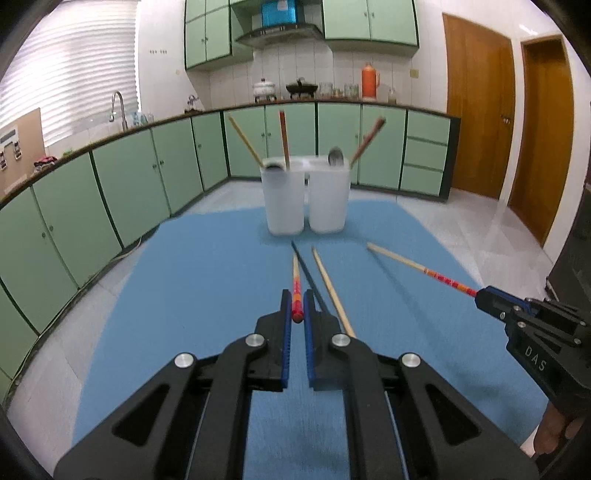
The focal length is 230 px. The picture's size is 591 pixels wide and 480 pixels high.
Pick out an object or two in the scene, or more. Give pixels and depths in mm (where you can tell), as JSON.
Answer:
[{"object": "red-patterned chopstick", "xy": [296, 281]}, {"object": "plain wooden chopstick", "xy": [331, 288], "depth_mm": 289}, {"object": "sink tap", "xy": [123, 119], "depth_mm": 1219}, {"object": "blue mat", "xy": [207, 281], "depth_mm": 314}, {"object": "orange thermos", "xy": [370, 79], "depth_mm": 1396}]

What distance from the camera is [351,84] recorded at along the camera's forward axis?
1489 mm

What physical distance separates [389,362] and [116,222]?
1.569 metres

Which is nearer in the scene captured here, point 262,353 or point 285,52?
point 262,353

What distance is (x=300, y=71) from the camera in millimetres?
1887

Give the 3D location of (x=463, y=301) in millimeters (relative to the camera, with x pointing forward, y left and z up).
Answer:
(251, -236, -84)

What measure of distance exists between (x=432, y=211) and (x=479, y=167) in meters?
1.114

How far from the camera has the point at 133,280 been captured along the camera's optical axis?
1.020 ft

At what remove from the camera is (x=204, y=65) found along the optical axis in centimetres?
178.3

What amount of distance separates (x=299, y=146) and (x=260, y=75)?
3.689 feet

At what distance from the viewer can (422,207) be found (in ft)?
5.325

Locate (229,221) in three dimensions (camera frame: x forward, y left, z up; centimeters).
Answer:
(46.0, 14.2, 4.4)

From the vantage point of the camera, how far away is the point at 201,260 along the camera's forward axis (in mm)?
355

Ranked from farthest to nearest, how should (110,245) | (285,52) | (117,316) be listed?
1. (285,52)
2. (110,245)
3. (117,316)

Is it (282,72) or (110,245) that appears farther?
(282,72)

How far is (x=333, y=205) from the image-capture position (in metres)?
0.381

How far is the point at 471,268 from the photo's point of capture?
1.010 meters

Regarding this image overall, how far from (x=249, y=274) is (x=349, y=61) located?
2.367 m
